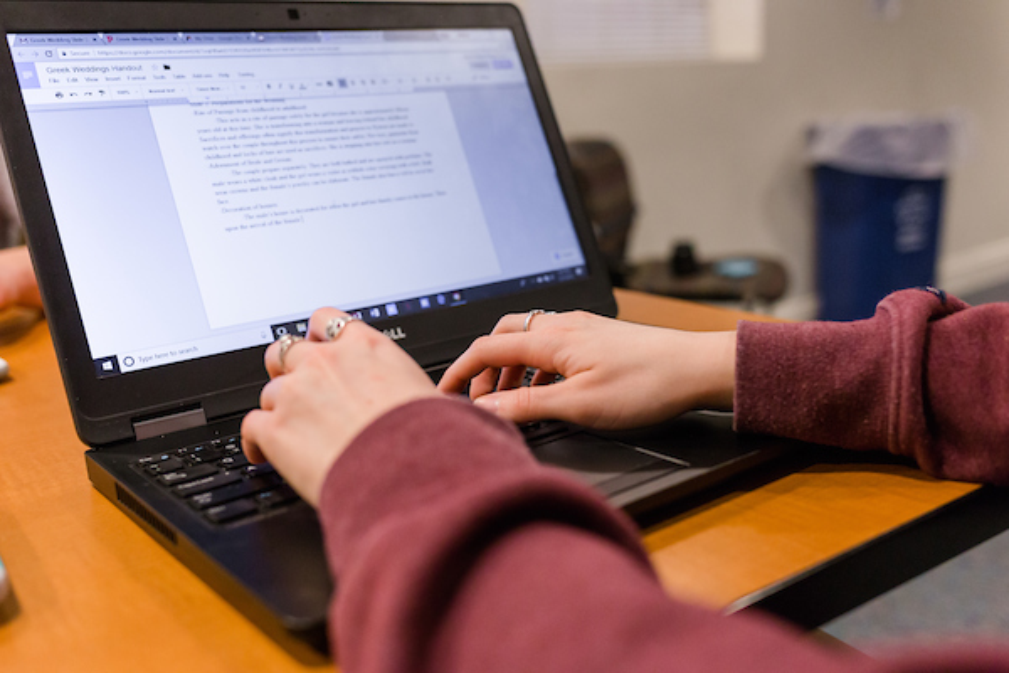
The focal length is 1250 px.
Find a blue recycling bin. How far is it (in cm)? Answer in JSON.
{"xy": [873, 238], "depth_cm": 260.4}
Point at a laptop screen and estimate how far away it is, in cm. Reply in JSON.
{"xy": [285, 180], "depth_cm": 78.8}
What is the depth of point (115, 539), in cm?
63.2
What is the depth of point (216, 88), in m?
0.780
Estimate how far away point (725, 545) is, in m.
0.597
